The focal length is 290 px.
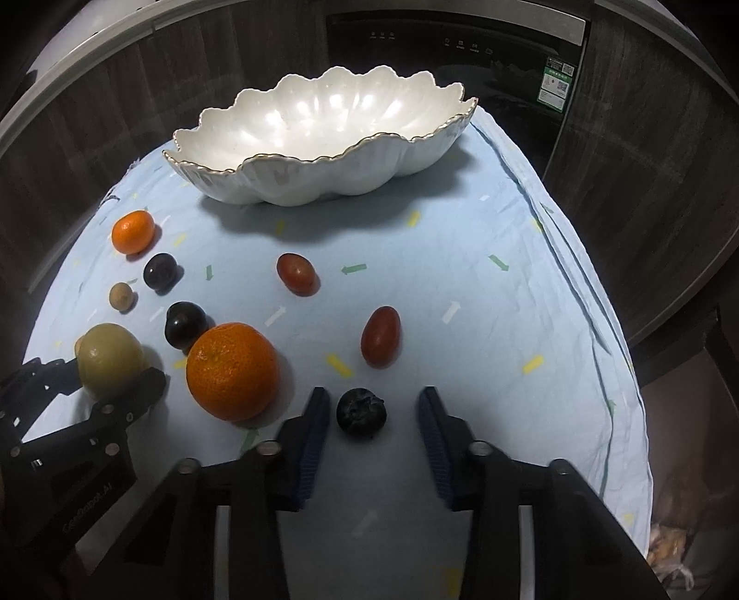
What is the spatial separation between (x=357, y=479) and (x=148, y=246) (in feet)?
0.849

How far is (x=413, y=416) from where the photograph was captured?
0.123m

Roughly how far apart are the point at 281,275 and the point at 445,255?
10.0cm

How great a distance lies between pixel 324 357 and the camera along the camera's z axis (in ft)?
0.459

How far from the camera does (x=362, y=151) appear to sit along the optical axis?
0.429 ft

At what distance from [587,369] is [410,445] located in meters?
0.107

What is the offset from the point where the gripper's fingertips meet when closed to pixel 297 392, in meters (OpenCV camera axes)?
(-0.037, -0.002, 0.002)

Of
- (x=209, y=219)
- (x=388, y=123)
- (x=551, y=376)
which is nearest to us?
(x=551, y=376)

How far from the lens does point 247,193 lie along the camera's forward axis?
6.38 inches

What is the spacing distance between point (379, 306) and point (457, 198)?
0.115m

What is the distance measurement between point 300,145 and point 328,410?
26.7 cm

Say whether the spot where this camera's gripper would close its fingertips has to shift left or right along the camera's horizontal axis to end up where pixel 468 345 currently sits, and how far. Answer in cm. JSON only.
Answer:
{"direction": "right", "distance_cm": 4.8}

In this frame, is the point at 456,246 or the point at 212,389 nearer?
the point at 212,389

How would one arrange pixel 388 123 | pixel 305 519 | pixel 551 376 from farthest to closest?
pixel 388 123, pixel 551 376, pixel 305 519

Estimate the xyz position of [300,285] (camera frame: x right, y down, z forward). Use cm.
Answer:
(-4.0, -1.9, 15.5)

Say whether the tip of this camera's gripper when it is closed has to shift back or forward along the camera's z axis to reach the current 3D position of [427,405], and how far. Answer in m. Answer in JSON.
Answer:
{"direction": "back", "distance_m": 0.024}

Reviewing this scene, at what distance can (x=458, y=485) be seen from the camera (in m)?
0.066

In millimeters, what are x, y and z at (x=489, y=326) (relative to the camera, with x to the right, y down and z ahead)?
(63, 3, 143)

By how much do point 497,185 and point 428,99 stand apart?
0.129 meters

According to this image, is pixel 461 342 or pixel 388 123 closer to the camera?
pixel 461 342

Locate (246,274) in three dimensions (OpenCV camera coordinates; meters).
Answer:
(-0.081, -0.030, 0.171)

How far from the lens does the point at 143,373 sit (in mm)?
117

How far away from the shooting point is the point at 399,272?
16.6 centimetres

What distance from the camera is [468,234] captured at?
0.587 feet

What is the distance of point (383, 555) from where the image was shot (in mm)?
89

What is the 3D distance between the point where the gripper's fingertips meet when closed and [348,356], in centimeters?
2.5

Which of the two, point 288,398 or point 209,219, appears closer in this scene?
point 288,398
